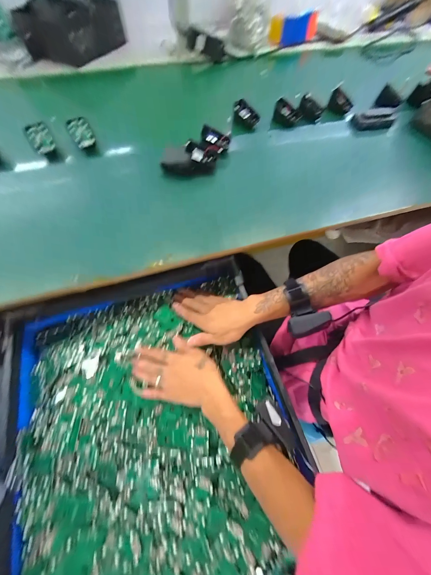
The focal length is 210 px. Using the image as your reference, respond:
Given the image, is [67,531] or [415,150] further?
[415,150]

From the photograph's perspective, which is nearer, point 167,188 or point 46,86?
point 167,188

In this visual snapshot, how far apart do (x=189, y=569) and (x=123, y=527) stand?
10.6 cm

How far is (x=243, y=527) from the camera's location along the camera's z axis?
310 mm

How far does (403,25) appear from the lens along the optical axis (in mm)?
891

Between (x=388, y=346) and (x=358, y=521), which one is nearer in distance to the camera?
(x=358, y=521)

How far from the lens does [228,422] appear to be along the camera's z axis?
322mm

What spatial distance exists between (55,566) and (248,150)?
78.3 centimetres

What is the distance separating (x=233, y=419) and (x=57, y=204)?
67.2cm

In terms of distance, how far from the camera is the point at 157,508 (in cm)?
31.9

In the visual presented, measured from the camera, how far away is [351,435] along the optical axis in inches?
10.14

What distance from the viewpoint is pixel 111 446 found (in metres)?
0.369

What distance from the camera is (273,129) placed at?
1.745 feet

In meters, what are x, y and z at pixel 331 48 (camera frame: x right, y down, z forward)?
(0.448, -0.924, 0.831)

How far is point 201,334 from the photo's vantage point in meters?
0.404

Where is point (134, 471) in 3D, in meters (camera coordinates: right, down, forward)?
(-0.134, 0.302, 0.353)

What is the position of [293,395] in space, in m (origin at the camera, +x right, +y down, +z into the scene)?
(0.159, 0.220, 0.439)

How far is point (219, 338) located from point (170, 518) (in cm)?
26.6

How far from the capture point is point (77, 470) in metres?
0.346

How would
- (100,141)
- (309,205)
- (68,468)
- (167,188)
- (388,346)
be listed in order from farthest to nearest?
(100,141) > (309,205) > (167,188) > (68,468) > (388,346)

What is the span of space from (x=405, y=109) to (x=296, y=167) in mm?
318

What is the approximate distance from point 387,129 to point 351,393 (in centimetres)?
69.1

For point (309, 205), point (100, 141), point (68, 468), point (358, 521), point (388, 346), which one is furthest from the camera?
point (100, 141)
